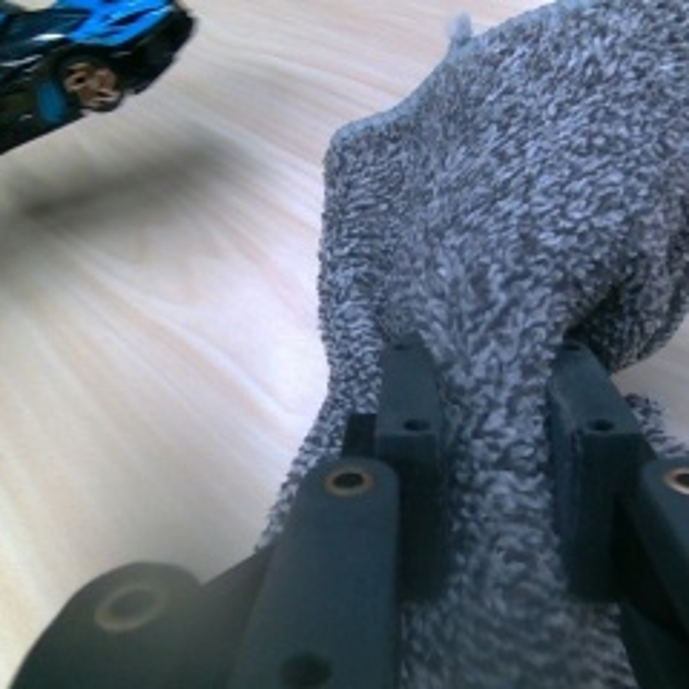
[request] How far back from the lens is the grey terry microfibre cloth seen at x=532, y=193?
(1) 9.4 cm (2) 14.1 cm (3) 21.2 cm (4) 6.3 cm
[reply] 1
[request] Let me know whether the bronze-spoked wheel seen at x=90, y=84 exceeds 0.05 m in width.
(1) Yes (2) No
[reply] 2
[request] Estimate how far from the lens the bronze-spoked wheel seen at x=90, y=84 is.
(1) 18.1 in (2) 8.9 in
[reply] 2
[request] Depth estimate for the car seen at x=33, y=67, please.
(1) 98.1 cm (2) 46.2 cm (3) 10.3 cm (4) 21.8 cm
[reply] 4
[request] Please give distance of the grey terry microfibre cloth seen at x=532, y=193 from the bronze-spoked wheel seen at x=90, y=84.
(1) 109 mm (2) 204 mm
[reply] 2
